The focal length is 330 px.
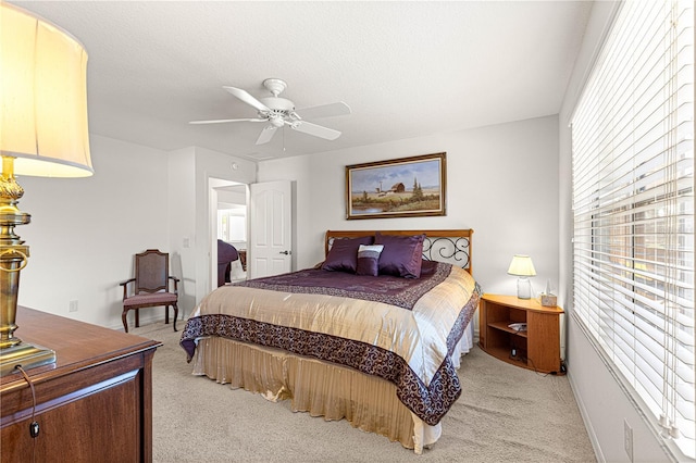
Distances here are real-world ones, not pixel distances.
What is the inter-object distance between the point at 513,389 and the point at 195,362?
2.63 metres

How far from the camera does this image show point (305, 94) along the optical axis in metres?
2.90

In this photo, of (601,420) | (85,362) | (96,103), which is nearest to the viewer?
(85,362)

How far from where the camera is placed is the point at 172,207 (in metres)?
4.93

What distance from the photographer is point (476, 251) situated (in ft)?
12.7

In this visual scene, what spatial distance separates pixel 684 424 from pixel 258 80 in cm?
297

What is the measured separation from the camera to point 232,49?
223 cm

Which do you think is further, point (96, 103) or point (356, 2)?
point (96, 103)

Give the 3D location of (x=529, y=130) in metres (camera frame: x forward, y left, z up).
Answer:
(3.59, -1.97, 1.10)

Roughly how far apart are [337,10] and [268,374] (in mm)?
2459

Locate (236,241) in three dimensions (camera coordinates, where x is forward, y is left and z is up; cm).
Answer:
(954, 322, -30)

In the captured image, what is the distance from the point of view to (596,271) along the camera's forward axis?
6.32 feet

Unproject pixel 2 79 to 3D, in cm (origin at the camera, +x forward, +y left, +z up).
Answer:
(68, 71, 31)

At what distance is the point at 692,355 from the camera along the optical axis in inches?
34.6

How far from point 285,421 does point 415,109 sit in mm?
2943

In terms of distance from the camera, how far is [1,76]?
0.68 metres

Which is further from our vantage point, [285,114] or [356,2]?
[285,114]

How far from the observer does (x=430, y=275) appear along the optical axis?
3.41 metres

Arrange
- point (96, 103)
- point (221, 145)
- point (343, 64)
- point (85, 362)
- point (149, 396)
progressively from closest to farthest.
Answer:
1. point (85, 362)
2. point (149, 396)
3. point (343, 64)
4. point (96, 103)
5. point (221, 145)

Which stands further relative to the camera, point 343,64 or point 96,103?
point 96,103

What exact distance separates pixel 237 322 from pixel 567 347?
288cm

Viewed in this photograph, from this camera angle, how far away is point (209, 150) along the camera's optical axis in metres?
4.87

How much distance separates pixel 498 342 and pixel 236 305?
271 centimetres
